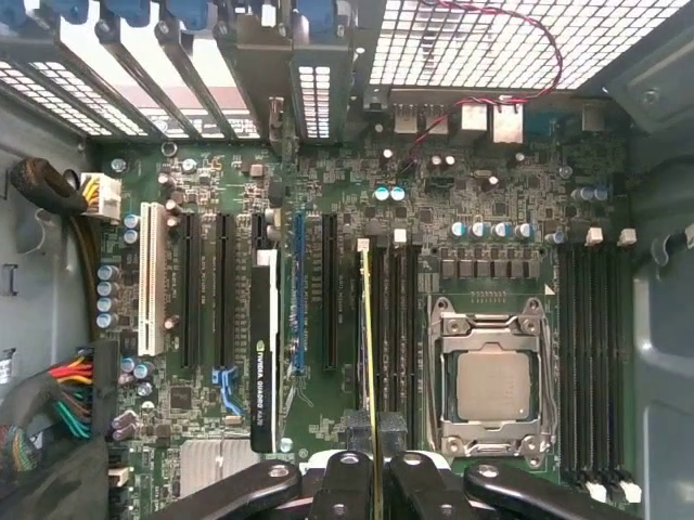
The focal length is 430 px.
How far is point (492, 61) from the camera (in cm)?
19.9
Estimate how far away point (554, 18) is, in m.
0.165
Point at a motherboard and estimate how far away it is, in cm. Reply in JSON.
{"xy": [236, 303], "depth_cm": 25.3}
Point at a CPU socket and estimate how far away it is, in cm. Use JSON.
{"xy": [495, 403], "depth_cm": 25.1}
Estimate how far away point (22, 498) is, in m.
0.166
